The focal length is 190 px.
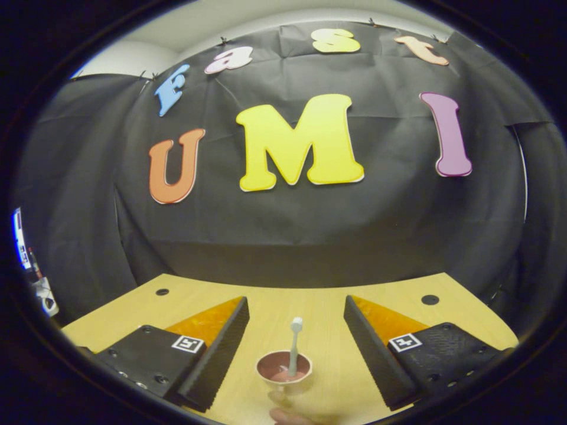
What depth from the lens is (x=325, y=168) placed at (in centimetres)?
47.0

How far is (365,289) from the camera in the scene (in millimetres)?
470

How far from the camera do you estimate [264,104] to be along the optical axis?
0.501m

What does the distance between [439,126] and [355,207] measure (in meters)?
0.378

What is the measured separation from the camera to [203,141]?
564 mm

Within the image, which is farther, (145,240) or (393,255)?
(145,240)

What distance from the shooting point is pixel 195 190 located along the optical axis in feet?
1.876

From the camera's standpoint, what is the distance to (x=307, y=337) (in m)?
0.324

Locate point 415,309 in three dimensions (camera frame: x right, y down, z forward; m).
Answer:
(0.325, 0.274, 0.323)

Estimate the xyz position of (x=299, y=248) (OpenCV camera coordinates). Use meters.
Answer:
(0.044, 0.111, 0.506)

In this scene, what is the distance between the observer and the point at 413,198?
407 millimetres

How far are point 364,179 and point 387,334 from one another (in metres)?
0.436

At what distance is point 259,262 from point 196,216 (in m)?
0.263

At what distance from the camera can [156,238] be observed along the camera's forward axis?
0.617 meters

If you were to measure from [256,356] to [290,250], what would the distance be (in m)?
0.329

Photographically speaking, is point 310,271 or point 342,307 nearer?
point 342,307

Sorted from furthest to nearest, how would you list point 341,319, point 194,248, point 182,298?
point 194,248, point 182,298, point 341,319

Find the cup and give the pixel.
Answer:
(283, 368)
